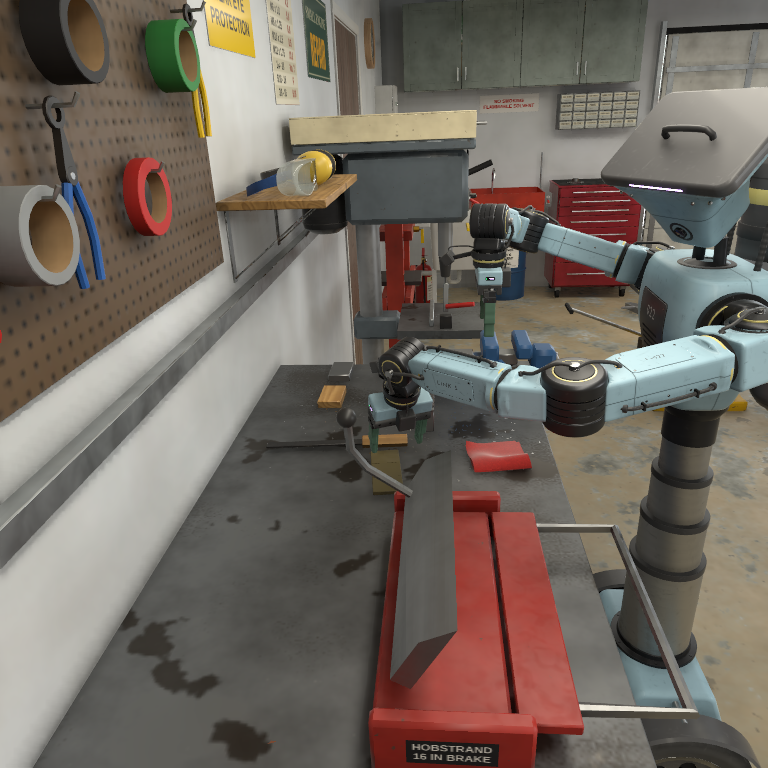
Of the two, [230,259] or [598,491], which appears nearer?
[230,259]

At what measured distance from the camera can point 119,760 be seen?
2.406 feet

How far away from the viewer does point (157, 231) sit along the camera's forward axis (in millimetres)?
950

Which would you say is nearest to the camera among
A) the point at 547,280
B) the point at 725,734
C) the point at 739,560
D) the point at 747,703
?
the point at 725,734

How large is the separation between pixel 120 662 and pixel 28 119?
0.705m

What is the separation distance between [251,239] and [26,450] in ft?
3.234

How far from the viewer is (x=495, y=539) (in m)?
0.987

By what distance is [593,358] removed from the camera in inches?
165.96

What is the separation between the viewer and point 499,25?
15.912 feet

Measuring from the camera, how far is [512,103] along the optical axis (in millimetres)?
5327

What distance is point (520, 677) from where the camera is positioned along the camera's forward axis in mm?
746

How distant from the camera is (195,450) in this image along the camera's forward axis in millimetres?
1228

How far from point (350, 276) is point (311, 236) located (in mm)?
1227

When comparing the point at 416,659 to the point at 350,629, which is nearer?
the point at 416,659

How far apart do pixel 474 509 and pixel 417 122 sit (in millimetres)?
1269

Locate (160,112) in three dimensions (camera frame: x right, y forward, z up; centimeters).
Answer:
(-37.3, 104.4, 45.3)

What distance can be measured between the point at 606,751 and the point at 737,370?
56.0cm

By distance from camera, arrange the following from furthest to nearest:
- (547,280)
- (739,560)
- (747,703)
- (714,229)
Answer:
(547,280) > (739,560) > (747,703) > (714,229)

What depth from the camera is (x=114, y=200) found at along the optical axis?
89.4cm

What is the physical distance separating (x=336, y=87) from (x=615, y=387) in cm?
252.9

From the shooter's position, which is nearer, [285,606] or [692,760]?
[285,606]

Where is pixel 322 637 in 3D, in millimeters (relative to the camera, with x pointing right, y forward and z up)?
(-88, 893, -362)

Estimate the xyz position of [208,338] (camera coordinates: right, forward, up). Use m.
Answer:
(-0.342, 1.218, 0.089)
